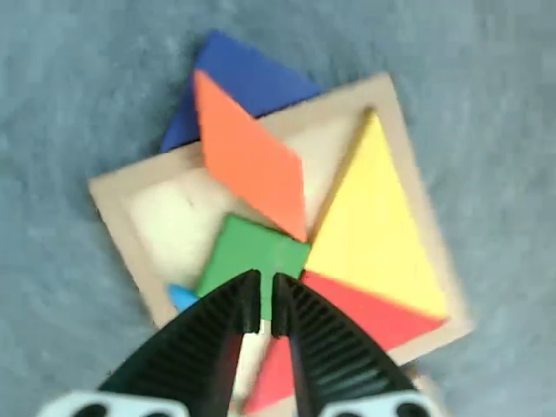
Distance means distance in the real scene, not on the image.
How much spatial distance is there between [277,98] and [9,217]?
0.11 meters

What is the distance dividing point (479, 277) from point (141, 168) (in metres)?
0.15

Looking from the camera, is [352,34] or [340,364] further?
[352,34]

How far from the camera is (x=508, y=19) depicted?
163 mm

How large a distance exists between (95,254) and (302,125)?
0.09 meters

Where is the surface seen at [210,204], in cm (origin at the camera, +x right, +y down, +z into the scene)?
(-3.0, -0.2, 15.2)

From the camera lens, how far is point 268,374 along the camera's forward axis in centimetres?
16.2

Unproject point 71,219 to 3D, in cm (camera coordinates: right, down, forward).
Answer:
(-8.2, 0.4, 14.9)

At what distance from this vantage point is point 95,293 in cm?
15.4

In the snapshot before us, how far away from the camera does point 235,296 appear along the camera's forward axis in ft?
0.36

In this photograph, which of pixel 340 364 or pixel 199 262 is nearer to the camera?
pixel 340 364

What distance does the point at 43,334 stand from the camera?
154 millimetres

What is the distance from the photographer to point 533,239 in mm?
180

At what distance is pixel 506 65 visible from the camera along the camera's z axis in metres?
0.17

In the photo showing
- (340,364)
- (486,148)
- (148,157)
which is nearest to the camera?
(340,364)

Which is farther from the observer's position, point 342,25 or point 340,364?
point 342,25

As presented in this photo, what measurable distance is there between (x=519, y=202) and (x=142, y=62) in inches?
6.62

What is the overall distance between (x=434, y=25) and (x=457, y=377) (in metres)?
0.16

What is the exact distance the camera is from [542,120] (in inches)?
6.79

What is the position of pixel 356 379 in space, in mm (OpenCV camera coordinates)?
(14, 35, 82)

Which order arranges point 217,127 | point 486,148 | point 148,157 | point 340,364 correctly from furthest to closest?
1. point 486,148
2. point 148,157
3. point 217,127
4. point 340,364

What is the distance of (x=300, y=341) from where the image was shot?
93 millimetres
